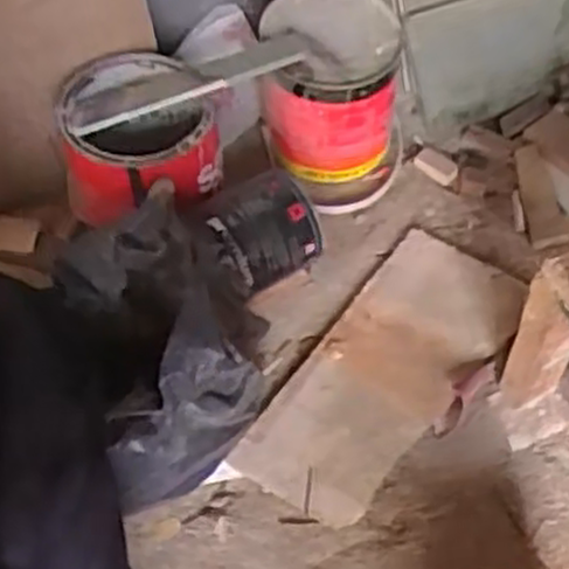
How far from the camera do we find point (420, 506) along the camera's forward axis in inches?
32.72

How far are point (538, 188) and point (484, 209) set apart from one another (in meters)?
0.068

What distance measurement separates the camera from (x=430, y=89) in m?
1.079

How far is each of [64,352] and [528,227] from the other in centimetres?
59.6

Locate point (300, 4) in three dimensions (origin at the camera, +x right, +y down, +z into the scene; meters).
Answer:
(0.020, -0.301, 1.002)

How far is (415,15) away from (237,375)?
537 millimetres

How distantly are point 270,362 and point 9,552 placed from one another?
1.351 feet

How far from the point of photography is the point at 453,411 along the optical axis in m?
0.873

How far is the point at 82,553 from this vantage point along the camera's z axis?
58.7 cm

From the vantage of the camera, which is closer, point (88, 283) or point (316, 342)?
point (88, 283)

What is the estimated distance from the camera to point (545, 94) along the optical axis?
1098 mm

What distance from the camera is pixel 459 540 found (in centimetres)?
81.1

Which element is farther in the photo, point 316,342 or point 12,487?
point 316,342

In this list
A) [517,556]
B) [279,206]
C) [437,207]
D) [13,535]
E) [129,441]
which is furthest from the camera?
[437,207]

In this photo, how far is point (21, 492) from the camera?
1.822ft

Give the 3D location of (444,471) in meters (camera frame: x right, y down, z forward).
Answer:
(0.153, 0.180, 0.852)

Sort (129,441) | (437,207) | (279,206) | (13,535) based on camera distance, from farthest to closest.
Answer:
(437,207) > (279,206) > (129,441) > (13,535)

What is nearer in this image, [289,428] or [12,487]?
[12,487]

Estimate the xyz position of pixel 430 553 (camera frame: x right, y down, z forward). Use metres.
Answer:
(0.132, 0.245, 0.805)

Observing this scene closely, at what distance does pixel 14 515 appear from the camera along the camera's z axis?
549mm

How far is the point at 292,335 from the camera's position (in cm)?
96.2

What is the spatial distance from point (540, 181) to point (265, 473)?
0.480 metres

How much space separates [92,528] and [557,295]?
1.313 feet
